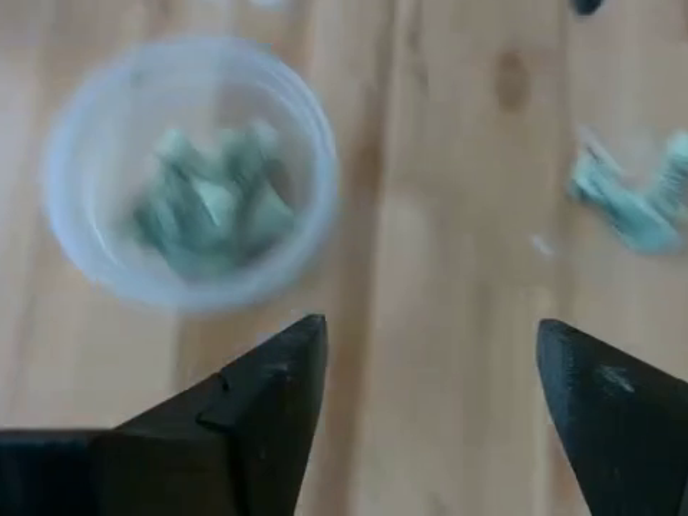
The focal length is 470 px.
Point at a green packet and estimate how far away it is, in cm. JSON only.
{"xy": [211, 215], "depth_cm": 20.4}
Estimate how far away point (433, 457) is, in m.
0.208
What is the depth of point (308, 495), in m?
0.202
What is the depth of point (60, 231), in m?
0.215
